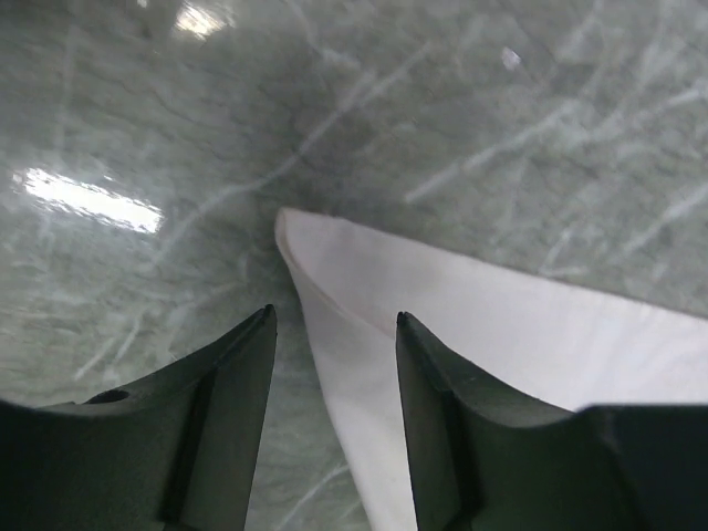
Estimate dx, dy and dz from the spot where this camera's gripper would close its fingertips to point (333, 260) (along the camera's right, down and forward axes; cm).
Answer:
(-0.2, -2.1, 2.9)

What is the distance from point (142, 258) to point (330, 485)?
0.15m

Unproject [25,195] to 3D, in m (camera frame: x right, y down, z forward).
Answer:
(-0.108, -0.024, 0.141)

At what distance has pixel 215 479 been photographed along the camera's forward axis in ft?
0.28

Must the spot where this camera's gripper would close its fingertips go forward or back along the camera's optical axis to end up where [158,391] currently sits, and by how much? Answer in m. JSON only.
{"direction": "back", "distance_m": 0.071}

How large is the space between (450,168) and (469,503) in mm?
137

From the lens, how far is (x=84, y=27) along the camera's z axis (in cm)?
12.7

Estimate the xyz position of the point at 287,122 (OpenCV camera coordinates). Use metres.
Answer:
(-0.023, -0.052, 0.153)

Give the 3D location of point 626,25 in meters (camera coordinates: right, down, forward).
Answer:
(0.109, -0.097, 0.171)

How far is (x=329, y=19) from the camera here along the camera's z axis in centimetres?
14.3

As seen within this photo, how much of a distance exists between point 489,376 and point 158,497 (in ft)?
0.21

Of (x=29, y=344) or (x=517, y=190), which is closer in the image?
(x=29, y=344)

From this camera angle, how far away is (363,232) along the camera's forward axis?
17.7 cm

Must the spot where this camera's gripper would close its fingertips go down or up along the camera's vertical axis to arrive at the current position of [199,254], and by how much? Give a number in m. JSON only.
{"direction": "up", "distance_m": 0.023}

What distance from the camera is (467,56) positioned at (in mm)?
160

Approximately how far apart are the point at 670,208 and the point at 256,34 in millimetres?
211

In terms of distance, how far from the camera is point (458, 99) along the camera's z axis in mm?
165

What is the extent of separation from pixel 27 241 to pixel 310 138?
10.4 cm

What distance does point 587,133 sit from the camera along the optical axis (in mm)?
185

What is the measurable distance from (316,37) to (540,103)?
0.09 metres

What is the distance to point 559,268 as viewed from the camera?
211 mm

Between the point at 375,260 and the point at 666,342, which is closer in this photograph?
the point at 375,260

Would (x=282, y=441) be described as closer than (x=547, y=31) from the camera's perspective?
No

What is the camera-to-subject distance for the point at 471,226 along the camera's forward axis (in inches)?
7.45

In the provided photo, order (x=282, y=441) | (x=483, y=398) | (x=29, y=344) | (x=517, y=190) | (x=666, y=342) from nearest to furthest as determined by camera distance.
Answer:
(x=483, y=398)
(x=29, y=344)
(x=517, y=190)
(x=282, y=441)
(x=666, y=342)

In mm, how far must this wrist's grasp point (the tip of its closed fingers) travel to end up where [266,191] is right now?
54

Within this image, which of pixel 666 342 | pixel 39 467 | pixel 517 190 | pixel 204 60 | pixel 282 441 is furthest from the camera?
pixel 666 342
